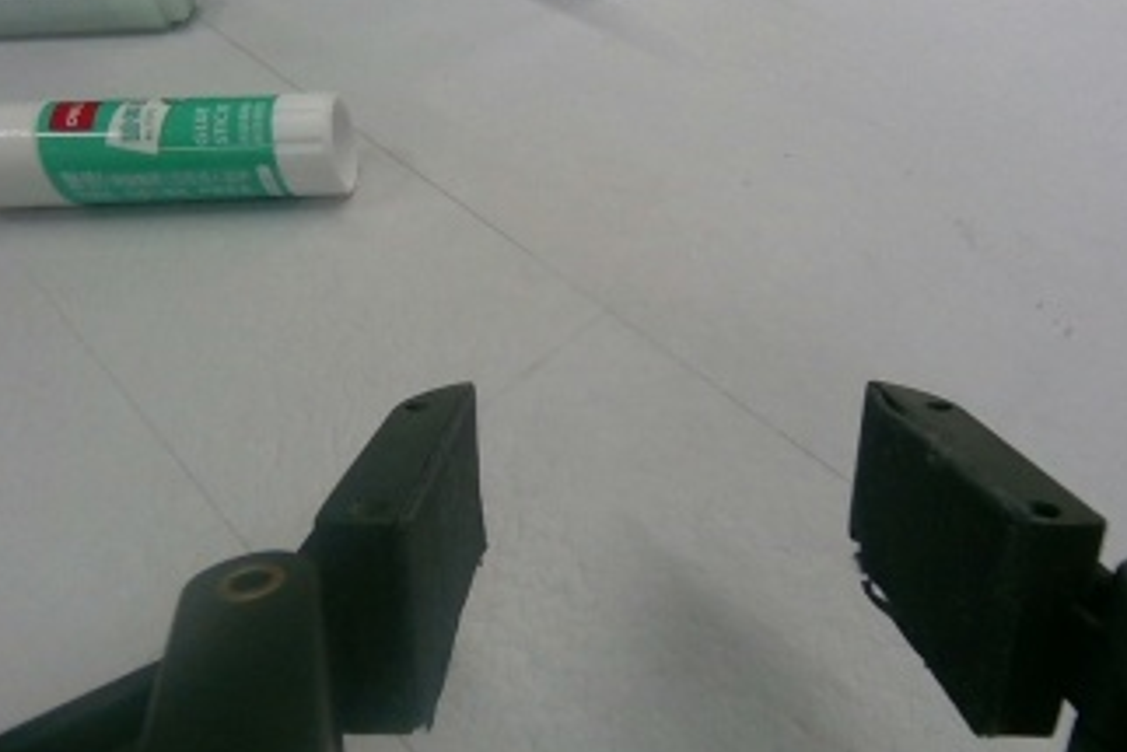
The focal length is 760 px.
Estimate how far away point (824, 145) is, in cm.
21.8
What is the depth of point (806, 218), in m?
0.20
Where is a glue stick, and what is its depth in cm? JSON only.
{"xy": [239, 145], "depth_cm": 18.4}
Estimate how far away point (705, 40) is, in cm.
25.1
